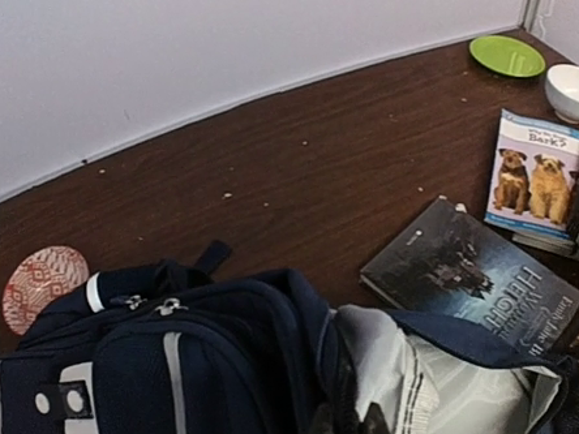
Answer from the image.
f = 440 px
The camera is separated from the spot at [237, 250] by 51.8 cm.
The spot at [543, 153] lies at a distance from the dark book near [476, 276] of about 23.7 cm.
Of the two, the spot at [390, 267] and the spot at [481, 171], the one nearest the camera is the spot at [390, 267].
